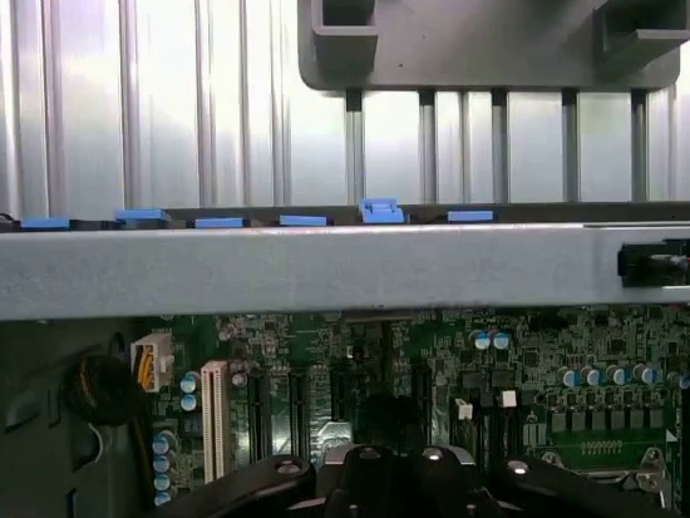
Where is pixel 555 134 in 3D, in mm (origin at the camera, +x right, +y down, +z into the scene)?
(116, -69, 268)

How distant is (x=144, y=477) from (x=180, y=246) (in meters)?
0.19

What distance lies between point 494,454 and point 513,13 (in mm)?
234

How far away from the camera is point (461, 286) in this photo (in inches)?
3.87

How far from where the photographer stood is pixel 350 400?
24.9 cm

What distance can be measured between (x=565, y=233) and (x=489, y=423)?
17.5 centimetres

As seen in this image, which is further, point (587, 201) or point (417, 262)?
point (587, 201)

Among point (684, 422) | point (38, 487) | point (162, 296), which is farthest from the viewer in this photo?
point (684, 422)

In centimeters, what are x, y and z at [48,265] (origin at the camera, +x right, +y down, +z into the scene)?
(-5.7, 0.1, 9.7)

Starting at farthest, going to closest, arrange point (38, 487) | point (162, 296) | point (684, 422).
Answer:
point (684, 422)
point (38, 487)
point (162, 296)

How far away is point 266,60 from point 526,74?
0.14m

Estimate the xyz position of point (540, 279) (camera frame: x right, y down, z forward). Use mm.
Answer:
(40, 4, 99)

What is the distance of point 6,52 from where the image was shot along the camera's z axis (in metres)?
0.26

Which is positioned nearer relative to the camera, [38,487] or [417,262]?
[417,262]

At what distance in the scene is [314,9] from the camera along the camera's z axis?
0.22 m

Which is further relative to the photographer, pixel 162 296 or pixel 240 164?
pixel 240 164

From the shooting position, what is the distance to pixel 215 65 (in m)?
0.27

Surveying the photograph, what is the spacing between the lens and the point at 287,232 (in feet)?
0.32

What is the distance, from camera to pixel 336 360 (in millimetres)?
249

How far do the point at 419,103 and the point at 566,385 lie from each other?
0.17 metres

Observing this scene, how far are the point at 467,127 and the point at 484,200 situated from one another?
41 mm

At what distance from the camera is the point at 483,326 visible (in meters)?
0.25

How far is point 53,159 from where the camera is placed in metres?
0.26
